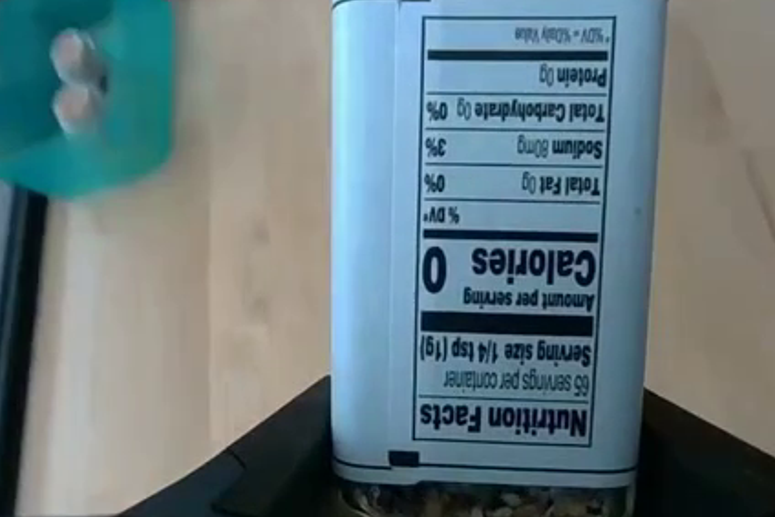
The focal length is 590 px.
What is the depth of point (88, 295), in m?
0.435
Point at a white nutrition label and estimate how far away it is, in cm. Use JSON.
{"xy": [516, 72], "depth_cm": 6.8}
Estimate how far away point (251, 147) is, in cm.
42.4
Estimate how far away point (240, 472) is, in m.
0.068
